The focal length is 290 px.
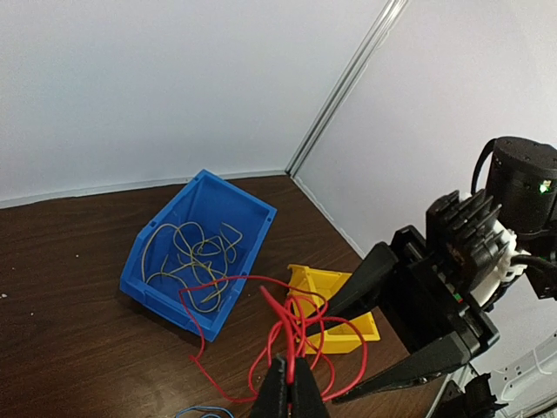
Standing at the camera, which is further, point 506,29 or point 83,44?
point 506,29

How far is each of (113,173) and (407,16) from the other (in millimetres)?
791

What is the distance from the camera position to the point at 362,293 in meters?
0.173

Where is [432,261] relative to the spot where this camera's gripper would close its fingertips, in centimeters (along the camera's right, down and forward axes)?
(9.3, -2.5, 7.8)

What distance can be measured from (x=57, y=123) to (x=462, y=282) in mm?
558

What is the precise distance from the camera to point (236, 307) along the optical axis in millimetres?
465

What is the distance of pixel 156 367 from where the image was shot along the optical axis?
13.06 inches

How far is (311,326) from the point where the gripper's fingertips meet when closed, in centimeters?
10.3

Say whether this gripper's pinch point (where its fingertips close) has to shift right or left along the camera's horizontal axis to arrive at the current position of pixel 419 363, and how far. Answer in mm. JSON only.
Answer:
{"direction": "right", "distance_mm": 71}

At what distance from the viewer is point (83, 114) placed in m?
0.388

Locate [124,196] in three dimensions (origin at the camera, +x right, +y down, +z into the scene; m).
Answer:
(-0.316, -0.042, 0.515)

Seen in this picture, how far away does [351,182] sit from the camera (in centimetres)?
79.2

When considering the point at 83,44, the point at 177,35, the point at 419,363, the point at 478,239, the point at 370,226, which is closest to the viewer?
the point at 478,239

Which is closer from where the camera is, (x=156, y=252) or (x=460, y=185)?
(x=156, y=252)

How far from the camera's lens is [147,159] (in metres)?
0.551

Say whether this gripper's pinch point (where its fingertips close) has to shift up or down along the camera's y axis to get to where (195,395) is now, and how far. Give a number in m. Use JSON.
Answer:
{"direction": "down", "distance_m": 0.184}

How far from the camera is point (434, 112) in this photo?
1.987 ft

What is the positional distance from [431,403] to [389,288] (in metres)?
0.495

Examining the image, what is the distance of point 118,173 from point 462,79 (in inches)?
30.73

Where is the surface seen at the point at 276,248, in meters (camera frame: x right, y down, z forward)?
(-0.021, 0.065, 0.618)

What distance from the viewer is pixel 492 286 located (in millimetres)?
165

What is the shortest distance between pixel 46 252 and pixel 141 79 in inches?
12.67

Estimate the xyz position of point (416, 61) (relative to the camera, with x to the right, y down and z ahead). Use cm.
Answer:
(32.3, -38.7, 60.8)

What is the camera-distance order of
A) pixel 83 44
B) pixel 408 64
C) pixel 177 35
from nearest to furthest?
pixel 83 44 < pixel 177 35 < pixel 408 64

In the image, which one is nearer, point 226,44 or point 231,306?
point 231,306

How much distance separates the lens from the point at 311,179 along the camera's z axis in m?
0.884

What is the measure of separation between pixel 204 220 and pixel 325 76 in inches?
18.90
